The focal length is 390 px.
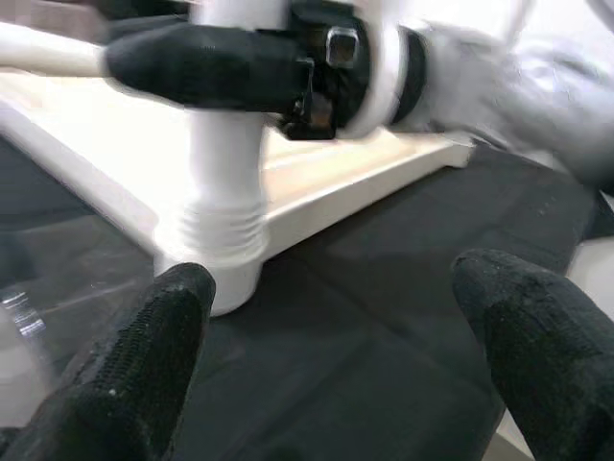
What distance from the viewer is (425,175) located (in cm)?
46.1

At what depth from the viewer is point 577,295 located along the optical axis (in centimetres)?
7.1

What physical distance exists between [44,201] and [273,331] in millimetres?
199

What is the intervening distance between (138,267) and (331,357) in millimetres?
130

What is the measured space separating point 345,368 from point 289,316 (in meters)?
0.044

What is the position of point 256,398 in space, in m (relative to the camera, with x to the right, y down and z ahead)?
(-0.026, 0.081, 0.182)

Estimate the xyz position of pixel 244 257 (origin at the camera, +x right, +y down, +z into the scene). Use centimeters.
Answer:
(-3.5, 1.6, 20.4)

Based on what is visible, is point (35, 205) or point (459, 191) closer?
point (35, 205)

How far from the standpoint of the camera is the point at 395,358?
22.6 cm

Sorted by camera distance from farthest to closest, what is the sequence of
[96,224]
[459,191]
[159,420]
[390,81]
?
[459,191] > [96,224] > [390,81] > [159,420]

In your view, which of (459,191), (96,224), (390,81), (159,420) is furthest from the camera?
(459,191)

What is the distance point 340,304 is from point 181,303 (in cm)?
17.9

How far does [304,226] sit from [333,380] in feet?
0.377

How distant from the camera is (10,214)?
0.259m

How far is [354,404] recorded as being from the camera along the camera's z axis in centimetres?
19.4

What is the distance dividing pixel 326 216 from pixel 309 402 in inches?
5.86

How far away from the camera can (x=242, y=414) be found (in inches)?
6.85

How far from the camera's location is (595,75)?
8.01 inches

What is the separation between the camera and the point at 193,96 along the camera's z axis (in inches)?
5.87

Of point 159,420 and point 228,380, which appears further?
point 228,380

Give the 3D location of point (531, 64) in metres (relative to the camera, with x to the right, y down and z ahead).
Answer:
(0.120, -0.088, 0.209)

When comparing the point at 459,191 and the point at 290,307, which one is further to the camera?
the point at 459,191

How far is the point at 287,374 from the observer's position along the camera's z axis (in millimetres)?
197
